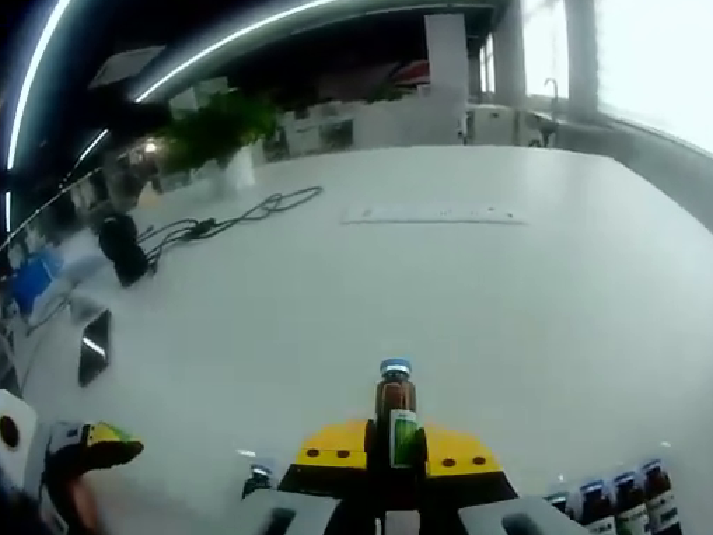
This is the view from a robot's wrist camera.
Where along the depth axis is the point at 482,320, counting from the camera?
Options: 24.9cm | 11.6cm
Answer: 24.9cm
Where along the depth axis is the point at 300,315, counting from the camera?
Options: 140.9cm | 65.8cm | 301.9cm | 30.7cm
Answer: 30.7cm
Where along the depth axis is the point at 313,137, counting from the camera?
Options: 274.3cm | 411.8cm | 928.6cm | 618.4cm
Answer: 411.8cm
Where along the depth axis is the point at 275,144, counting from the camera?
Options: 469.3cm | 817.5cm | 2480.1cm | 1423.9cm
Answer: 469.3cm
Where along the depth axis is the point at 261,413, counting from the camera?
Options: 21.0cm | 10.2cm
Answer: 21.0cm
